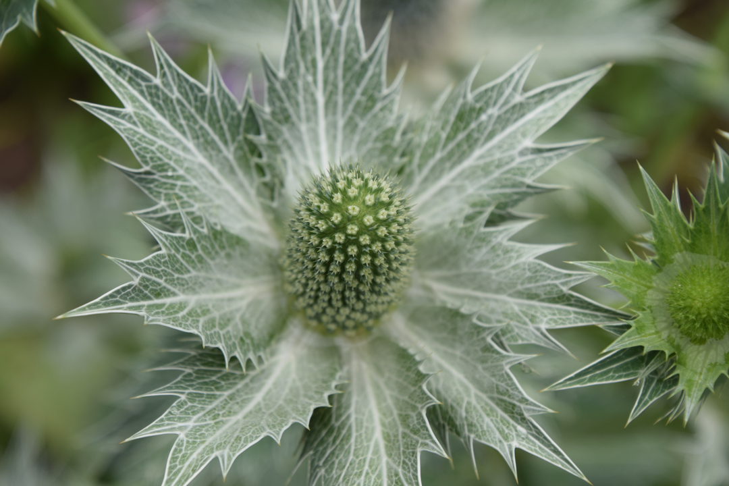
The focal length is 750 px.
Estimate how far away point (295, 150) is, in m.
0.141
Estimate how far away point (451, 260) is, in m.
0.135
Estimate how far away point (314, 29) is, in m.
0.136
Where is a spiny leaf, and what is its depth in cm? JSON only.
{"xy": [204, 290], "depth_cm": 12.5}
